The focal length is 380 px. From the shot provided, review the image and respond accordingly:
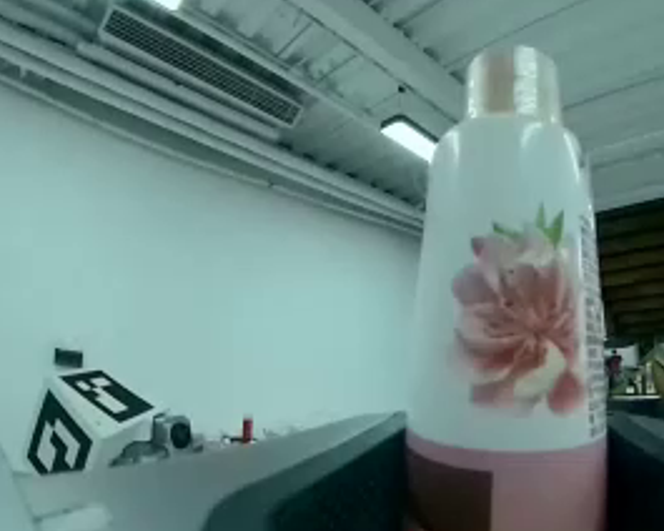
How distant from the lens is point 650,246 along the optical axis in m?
3.122

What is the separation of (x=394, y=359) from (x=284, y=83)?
2628 millimetres

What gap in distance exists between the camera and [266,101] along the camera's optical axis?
7.929 ft

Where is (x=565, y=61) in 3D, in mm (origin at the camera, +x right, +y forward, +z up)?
(1219, 1683, 1196)

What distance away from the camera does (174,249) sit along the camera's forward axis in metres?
2.835

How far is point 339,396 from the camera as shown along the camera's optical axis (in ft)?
11.082

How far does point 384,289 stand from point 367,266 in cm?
29.9

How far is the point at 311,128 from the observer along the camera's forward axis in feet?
9.756

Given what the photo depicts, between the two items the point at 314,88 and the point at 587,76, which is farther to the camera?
the point at 314,88

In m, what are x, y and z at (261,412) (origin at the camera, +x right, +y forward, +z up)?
(-0.567, 2.989, -1.080)

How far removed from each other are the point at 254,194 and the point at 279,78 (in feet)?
3.311

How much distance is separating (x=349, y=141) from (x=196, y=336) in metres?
1.822

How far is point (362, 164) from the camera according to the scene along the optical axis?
3409mm

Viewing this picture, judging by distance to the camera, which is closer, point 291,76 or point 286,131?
point 291,76

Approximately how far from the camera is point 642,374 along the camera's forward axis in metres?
2.271

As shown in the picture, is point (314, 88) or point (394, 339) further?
point (394, 339)

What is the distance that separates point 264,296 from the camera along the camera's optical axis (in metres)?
3.157
